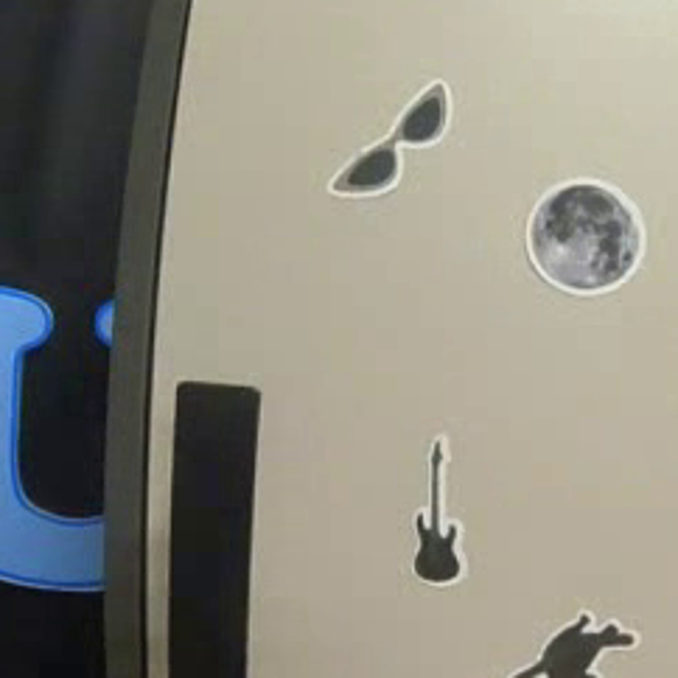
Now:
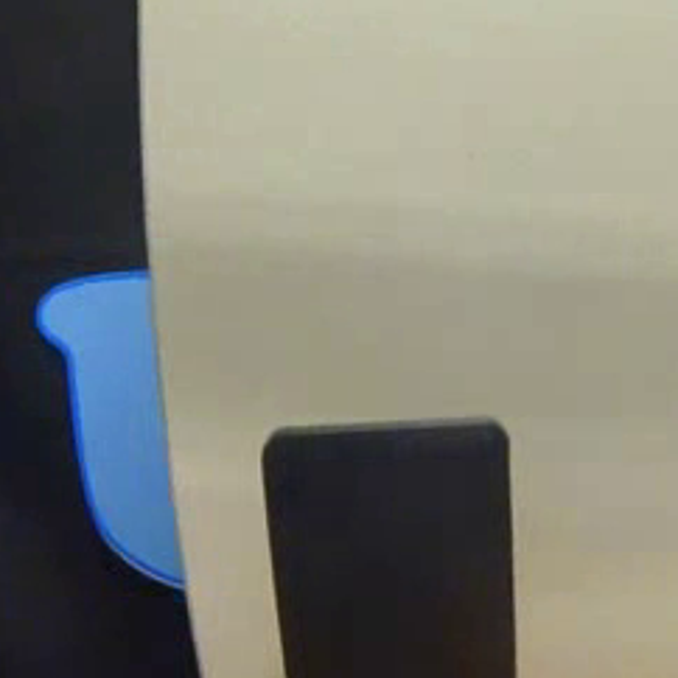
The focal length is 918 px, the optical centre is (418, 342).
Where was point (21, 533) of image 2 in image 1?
out of view
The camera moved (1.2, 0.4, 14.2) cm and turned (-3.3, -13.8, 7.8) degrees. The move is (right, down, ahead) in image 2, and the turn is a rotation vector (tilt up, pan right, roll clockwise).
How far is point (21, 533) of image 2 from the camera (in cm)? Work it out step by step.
Match in image 1: out of view, so can't triangulate
Estimated depth ≈ 76.2 cm
